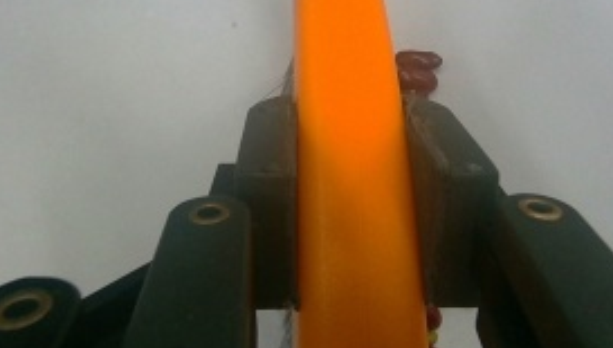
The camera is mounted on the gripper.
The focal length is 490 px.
### Pixel column 277, row 198 is it farther from camera than pixel column 189, row 174? Return a boolean.
False

### What's the distance from my viewpoint to pixel column 470, row 324? No need to be exact.
Approx. 14 centimeters

### Quick one: pixel column 319, row 234 nearer the lens than pixel column 93, row 55? Return a boolean.
True

### Could you estimate how far pixel column 369, row 126 is from the camera? No need to be exact.
Approx. 9 centimeters

